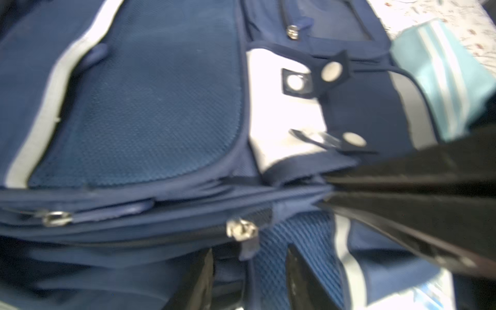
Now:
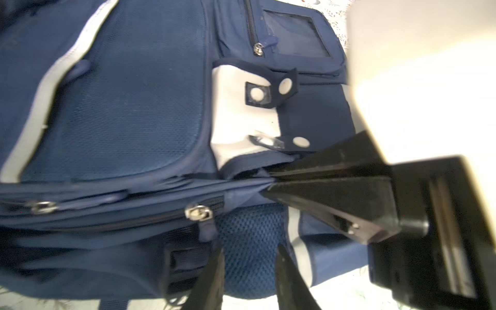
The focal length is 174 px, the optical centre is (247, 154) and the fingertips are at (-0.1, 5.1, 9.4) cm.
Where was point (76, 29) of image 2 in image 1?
[92, 10]
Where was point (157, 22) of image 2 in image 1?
[180, 2]
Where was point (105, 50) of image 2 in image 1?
[125, 33]
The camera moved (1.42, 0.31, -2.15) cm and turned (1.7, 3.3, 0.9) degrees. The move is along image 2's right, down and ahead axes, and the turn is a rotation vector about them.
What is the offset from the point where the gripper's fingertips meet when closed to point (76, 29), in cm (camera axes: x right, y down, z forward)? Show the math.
In image 1: (92, 10)
Lens distortion: small
Without the rotation = (92, 10) rotated by (-1.7, -3.3, -0.9) degrees = (75, 13)
Shift in y = 13 - 29 = -16 px
Pixels from centre = 13 - 154 = -141 px
Depth = (focal length * move down - pixels from centre * move ahead) / shift = (174 * 0.31 - (-141) * (-2.15)) / (-16) = (53.94 - 303.15) / (-16) = -249.21 / (-16) = 15.6 cm
Right of the camera ~ -15.5 cm
Down from the camera ~ -10.6 cm
Offset = (right, down, depth) - fingertips = (-15.5, -10.6, 15.6) - (-0.1, 5.1, 9.4) = (-15.4, -15.7, 6.2) cm
Between the fingers? no
